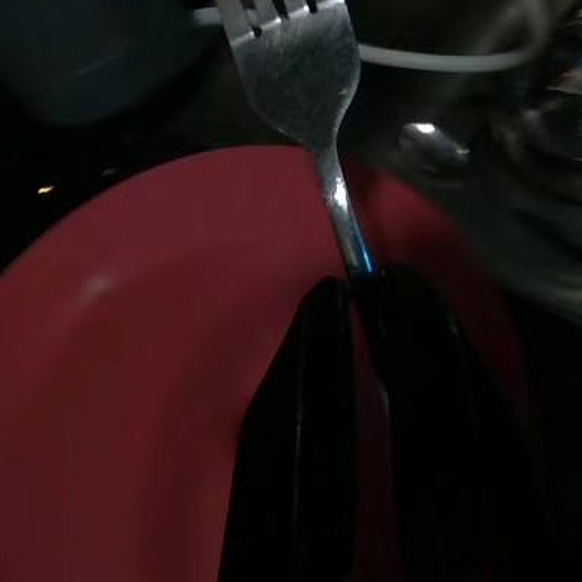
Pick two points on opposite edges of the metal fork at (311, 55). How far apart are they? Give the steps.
Physical size ≈ 2.3 cm
Opposite edges: (242, 78), (355, 41)
Size in the image = sqrt((355 - 242)^2 + (78 - 41)^2) = 119 px
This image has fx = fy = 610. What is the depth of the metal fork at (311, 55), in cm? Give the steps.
Distance from the camera = focal length * physical size / size in the image = 610 * 2.3 / 119 = 11.8 cm
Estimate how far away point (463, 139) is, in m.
0.50
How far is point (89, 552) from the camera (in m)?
0.18
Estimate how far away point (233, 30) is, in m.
0.12
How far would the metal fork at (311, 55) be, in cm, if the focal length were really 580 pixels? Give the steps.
Distance from the camera = focal length * physical size / size in the image = 580 * 2.3 / 119 = 11.2 cm
